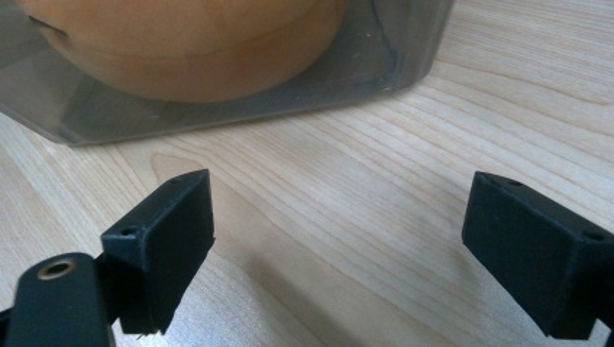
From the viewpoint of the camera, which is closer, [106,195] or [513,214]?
[513,214]

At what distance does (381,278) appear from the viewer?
0.104m

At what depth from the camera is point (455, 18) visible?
0.169 meters

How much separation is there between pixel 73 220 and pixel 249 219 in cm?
8.1

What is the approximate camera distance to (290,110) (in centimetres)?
14.8

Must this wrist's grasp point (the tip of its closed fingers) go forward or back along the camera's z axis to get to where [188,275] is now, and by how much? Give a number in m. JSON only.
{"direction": "back", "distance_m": 0.034}

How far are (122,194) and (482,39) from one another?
0.188m

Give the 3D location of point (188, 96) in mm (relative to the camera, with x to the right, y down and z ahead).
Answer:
(-48, -32, 129)

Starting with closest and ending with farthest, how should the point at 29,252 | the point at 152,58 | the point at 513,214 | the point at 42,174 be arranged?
the point at 513,214 < the point at 152,58 < the point at 29,252 < the point at 42,174

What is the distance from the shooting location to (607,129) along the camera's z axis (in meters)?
0.120

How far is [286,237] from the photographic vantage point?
11.6 centimetres

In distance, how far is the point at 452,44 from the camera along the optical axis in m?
0.158

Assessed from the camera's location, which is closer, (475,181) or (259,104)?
(475,181)

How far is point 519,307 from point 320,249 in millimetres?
63

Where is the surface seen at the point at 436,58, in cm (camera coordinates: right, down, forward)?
(6.5, -5.7, 15.5)

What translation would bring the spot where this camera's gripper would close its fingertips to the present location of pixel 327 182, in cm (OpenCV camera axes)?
(0.0, -0.5, 1.4)

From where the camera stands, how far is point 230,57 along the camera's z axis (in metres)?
0.112

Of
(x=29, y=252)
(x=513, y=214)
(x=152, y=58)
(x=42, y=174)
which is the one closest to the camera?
(x=513, y=214)

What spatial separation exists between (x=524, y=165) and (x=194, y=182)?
0.117m

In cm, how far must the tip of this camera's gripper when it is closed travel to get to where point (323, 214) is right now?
1.0

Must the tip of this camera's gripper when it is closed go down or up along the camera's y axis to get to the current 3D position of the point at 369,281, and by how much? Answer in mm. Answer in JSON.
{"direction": "down", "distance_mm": 27}

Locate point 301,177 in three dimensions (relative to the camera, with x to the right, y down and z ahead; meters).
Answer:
(-0.002, 0.001, 0.129)

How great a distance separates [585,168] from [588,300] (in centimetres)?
7.7

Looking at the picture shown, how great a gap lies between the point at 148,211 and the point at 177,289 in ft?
0.066

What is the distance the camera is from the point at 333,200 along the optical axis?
0.121 meters

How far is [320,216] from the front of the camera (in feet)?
0.390

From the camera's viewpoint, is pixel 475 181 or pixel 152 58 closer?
pixel 475 181
